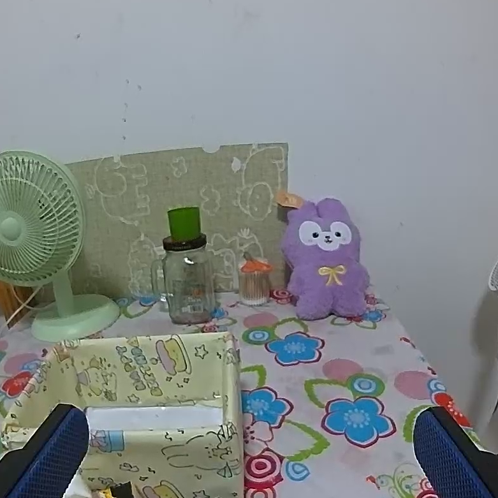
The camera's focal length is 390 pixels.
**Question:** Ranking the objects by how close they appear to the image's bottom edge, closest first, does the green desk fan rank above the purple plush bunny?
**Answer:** No

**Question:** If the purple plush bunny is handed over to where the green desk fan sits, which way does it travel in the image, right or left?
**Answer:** Left

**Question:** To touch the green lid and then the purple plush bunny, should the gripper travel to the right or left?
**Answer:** Right

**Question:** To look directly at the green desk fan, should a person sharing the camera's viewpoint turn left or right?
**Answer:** Left

